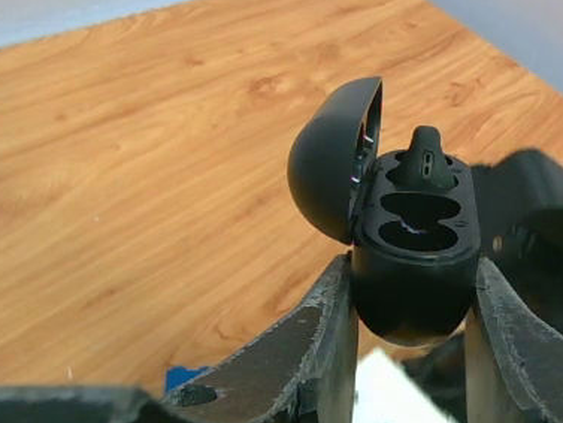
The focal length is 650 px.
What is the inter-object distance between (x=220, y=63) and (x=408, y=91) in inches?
8.30

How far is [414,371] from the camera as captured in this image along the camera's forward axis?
33.3 centimetres

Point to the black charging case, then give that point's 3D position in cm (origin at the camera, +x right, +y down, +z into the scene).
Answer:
(418, 247), at (2.6, 0.7, 12.1)

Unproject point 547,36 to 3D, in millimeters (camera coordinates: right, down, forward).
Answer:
(370, -246, 847)

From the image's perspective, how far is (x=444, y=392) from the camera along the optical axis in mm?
317

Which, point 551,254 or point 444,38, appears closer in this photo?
point 551,254

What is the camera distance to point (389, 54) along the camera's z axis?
0.775 m

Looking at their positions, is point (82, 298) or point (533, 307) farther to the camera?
point (82, 298)

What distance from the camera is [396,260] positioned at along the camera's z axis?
0.110 m

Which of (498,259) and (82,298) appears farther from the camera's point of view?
(82,298)

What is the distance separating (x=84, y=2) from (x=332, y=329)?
637mm

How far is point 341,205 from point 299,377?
0.125 ft

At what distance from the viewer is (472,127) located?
71.0 cm

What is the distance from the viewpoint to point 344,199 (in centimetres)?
11.3

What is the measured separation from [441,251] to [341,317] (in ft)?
0.070

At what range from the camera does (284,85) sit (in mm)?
680

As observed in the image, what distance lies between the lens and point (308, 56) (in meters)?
0.728

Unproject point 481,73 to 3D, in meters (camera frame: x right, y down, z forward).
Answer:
(0.256, -0.178, 0.796)
